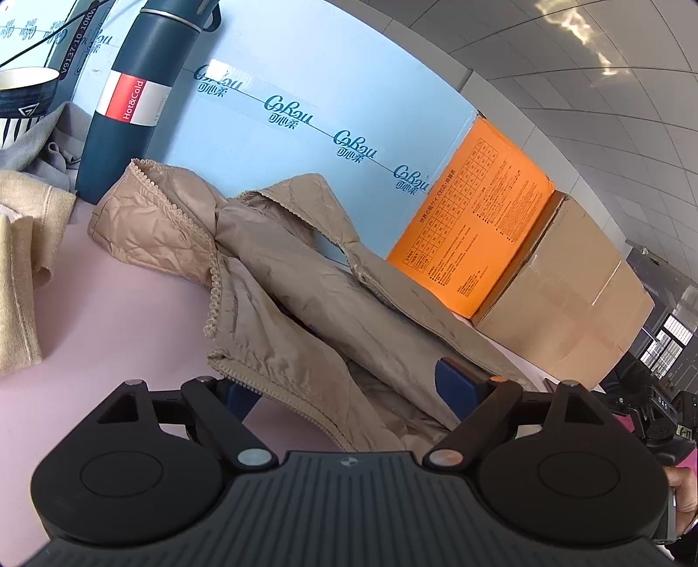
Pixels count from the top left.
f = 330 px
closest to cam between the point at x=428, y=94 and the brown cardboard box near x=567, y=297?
The point at x=428, y=94
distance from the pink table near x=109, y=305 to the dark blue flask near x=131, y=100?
172 mm
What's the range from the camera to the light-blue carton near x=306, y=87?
309 mm
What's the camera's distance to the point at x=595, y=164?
3287 mm
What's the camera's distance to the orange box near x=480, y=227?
486 mm
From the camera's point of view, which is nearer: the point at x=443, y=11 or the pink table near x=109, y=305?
The pink table near x=109, y=305
